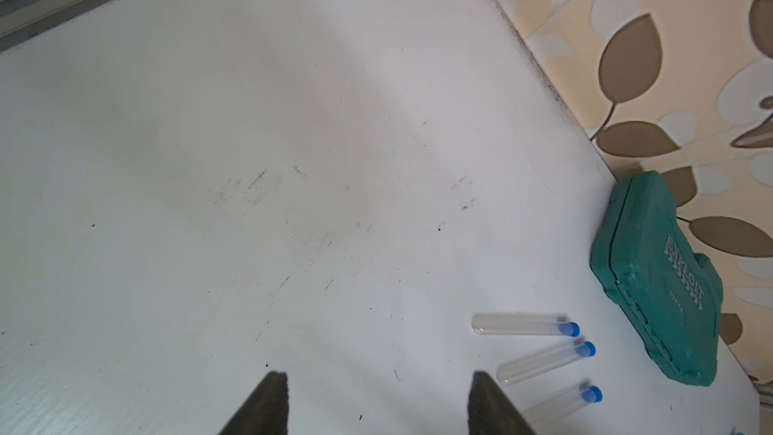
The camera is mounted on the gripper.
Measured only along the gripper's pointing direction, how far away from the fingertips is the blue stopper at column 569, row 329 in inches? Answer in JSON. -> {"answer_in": 8.6}
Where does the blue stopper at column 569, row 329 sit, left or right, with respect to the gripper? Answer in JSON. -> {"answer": "right"}
